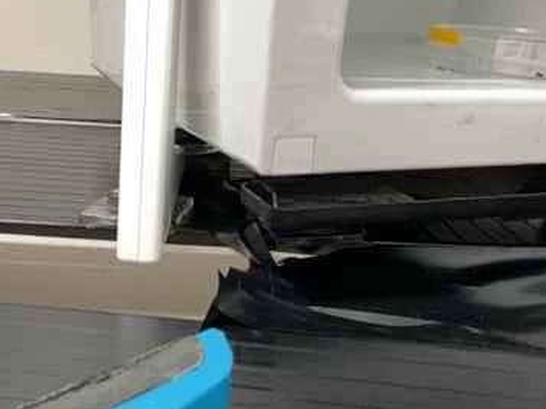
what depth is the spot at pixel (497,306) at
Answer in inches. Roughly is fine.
The camera is 13 in from the spot at pixel (497,306).

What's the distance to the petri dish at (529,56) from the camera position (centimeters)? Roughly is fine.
Roughly 39 cm.

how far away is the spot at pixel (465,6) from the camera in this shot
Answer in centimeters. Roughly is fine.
It's roughly 53 cm from the lens.

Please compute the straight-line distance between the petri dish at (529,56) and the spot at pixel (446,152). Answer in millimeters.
It comes to 111 mm.

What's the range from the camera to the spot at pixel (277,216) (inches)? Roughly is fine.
That's 12 in.

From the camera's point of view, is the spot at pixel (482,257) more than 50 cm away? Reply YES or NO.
NO

